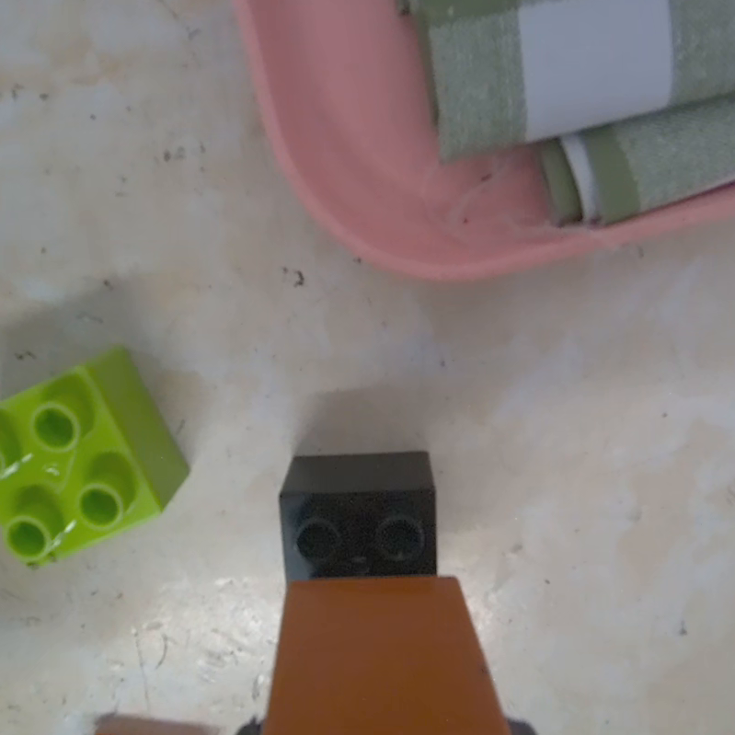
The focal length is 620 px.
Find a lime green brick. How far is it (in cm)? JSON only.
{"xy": [74, 463], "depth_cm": 12.3}
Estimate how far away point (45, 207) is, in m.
0.129
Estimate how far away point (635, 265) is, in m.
0.132
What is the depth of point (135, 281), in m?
0.133
